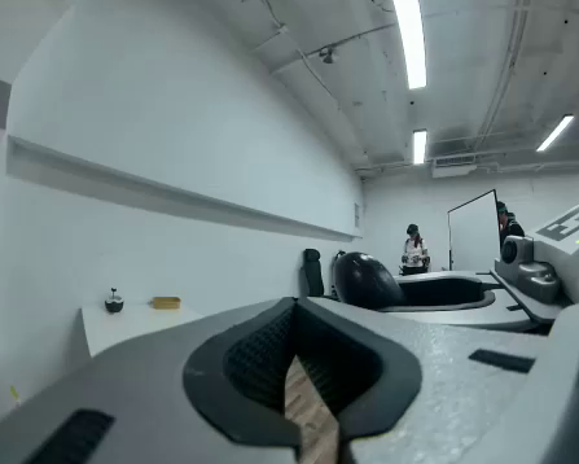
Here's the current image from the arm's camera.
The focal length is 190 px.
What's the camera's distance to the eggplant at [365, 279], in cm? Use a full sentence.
The eggplant at [365, 279] lies at roughly 12.1 centimeters from the camera.
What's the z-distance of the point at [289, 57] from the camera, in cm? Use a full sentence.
The range from the camera to the point at [289, 57] is 161.6 centimeters.
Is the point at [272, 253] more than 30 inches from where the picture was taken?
yes
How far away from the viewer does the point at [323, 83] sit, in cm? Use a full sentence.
The point at [323, 83] has a depth from the camera of 182.4 centimeters.
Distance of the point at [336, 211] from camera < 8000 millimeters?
yes
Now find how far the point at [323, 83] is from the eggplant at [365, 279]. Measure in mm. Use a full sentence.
The eggplant at [365, 279] and the point at [323, 83] sit about 2438 millimeters from each other.
